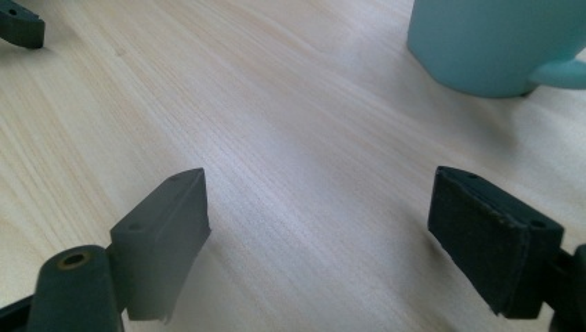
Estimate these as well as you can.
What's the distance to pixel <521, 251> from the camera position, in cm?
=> 6.1 centimeters
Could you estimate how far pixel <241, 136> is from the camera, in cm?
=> 13.4 centimeters
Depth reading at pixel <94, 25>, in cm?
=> 18.2 centimeters
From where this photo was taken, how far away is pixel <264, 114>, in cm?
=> 14.0 centimeters
